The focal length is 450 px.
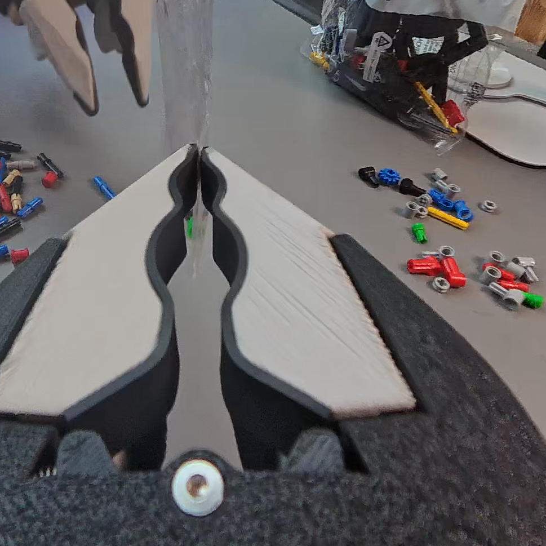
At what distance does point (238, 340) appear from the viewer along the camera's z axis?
0.077 meters

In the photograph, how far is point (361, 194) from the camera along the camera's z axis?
11.68 inches

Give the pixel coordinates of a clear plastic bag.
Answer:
[186,29]

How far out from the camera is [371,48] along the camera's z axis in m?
0.321

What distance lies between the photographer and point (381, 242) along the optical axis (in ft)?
0.896

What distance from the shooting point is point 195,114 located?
0.417ft

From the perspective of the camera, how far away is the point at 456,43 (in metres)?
0.316

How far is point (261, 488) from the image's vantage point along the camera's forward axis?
2.25 inches

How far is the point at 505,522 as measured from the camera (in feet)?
0.208
